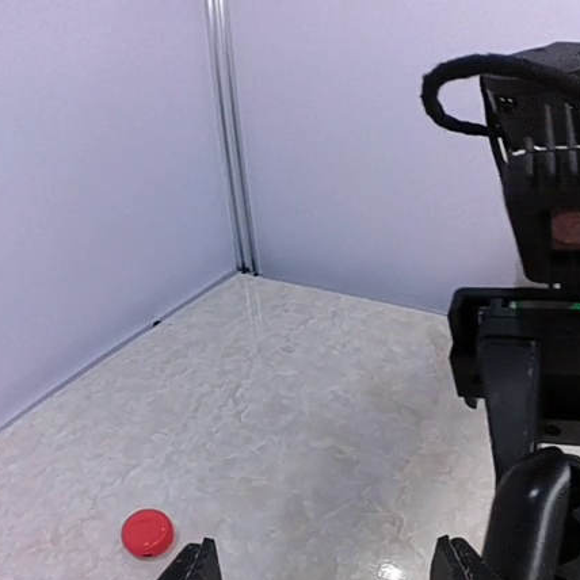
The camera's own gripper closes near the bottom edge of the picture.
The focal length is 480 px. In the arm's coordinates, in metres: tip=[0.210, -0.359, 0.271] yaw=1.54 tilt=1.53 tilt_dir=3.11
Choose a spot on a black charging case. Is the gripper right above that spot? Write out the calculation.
Black charging case: pixel (544, 533)
Spot straight below the gripper: below the image
Gap right in the image ≈ 0.052 m
Gap up in the image ≈ 0.004 m
Image right, in the arm's axes = (cos(yaw), sin(yaw)) = (cos(1.54), sin(1.54)) = (0.031, 1.000)
Image up, in the arm's axes = (-sin(yaw), cos(yaw)) = (-1.000, 0.031)
Move = gap right * image right + gap up * image up = 0.052 * (0.031, 1.000) + 0.004 * (-1.000, 0.031) = (-0.002, 0.052) m
Goal = tip + move = (0.210, -0.359) + (-0.002, 0.052) = (0.208, -0.307) m
Distance to move = sqrt((-0.002)^2 + 0.052^2) = 0.052 m
Lined up (within 0.02 m)? 0.052 >= 0.02, so no
